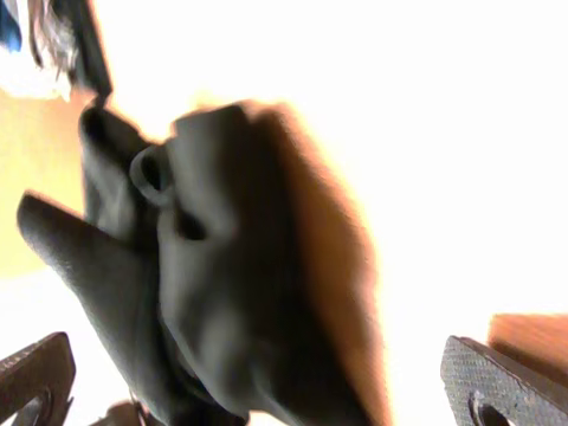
Operator: tool tip to the dark fabric at (181,271), distance please
[cm] Number only.
Robot: 5.1
